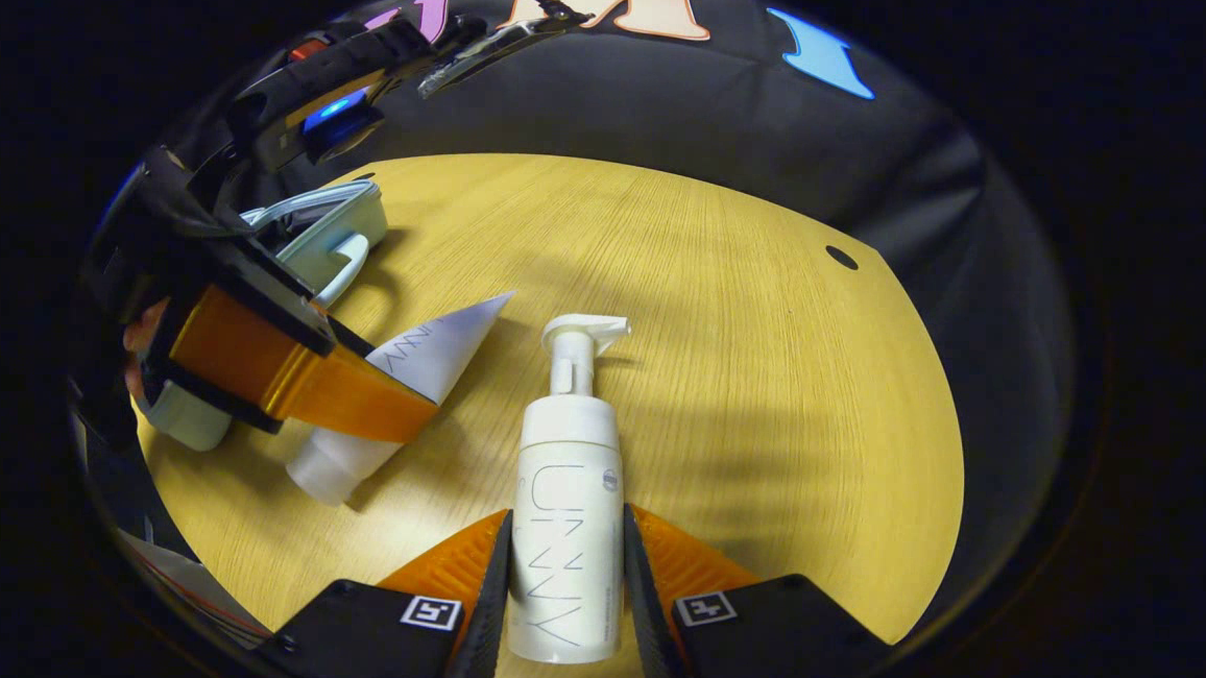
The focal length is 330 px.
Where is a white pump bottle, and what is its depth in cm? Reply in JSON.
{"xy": [569, 491], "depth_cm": 11.7}
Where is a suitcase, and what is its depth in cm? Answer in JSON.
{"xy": [329, 225], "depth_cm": 19.3}
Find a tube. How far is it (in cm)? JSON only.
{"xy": [433, 350], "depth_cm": 16.1}
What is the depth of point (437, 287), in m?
0.24
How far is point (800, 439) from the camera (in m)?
0.17
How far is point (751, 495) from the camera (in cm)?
14.8
